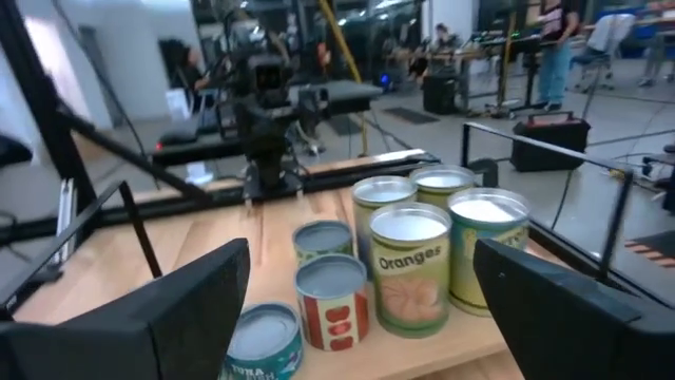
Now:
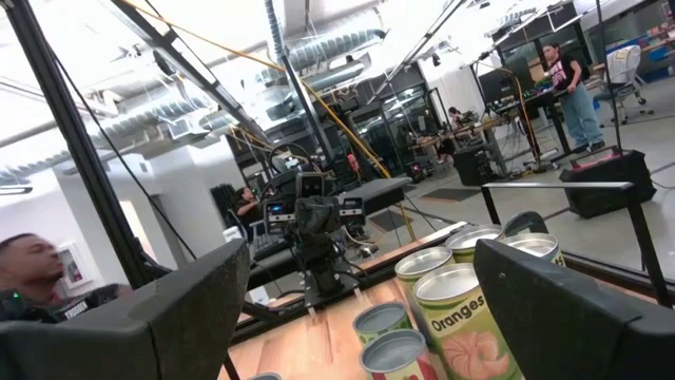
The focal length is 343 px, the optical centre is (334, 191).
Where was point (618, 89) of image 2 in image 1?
[596, 56]
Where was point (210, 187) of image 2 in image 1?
[159, 37]
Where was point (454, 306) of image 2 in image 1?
[409, 250]
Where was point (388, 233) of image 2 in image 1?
[341, 138]
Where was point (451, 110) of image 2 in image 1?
[440, 27]
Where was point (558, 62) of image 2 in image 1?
[557, 10]
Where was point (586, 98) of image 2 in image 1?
[566, 56]
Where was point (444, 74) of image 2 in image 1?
out of view
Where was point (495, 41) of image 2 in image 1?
out of view
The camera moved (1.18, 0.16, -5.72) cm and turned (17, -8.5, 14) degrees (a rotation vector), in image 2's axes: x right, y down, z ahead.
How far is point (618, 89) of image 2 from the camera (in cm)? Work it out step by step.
In image 1: (596, 56)
Lens distortion: small
With the camera's turn undone = (596, 56) rotated by (-17, 8.5, -14) degrees = (623, 89)
Shift in x = 623 - 618 = 5 px, too small to triangulate
Estimated depth ≈ 460.1 cm
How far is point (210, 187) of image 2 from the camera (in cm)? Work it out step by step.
In image 1: (159, 37)
Lens distortion: small
With the camera's turn undone = (159, 37) rotated by (-17, 8.5, -14) degrees = (212, 187)
Shift in x = 212 - 210 = 2 px, too small to triangulate
Estimated depth ≈ 475.8 cm
